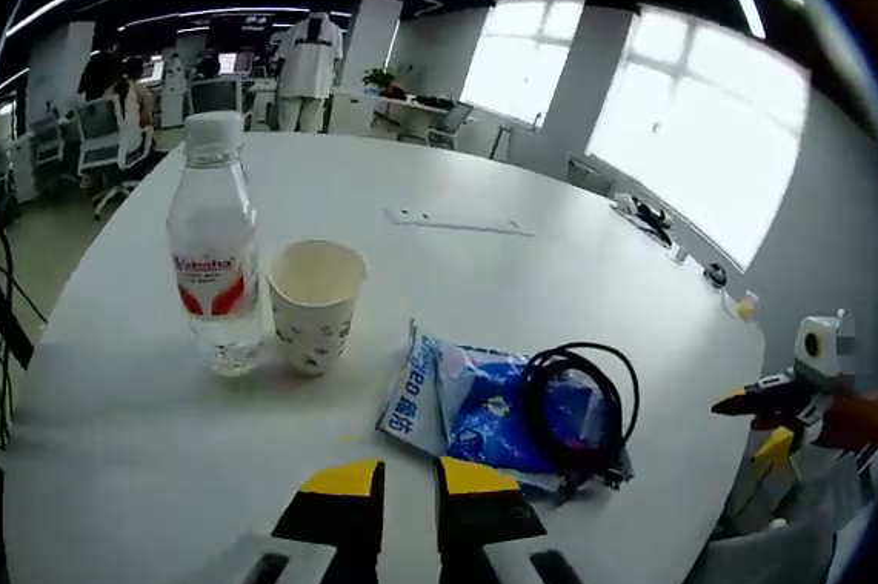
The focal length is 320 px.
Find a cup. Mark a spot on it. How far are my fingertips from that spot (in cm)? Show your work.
Where the fingertips would meet: at (403, 443), depth ≈ 12.4 cm
Cup: at (312, 305), depth ≈ 17.6 cm
Ahead = object depth - fingertip depth = 17.6 - 12.4 = 5.2 cm
Right of the fingertips ≈ -5.2 cm
Down from the fingertips ≈ -5.8 cm
Distance = sqrt(ahead^2 + right^2 + down^2) = sqrt(5.2^2 + (-5.2)^2 + (-5.8)^2) = 9.4 cm
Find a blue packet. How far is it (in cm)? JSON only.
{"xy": [486, 409], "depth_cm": 22.6}
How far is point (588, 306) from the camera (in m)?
0.43
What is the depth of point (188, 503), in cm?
13.8
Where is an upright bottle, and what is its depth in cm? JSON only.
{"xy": [212, 252], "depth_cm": 14.2}
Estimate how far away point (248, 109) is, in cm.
206.0
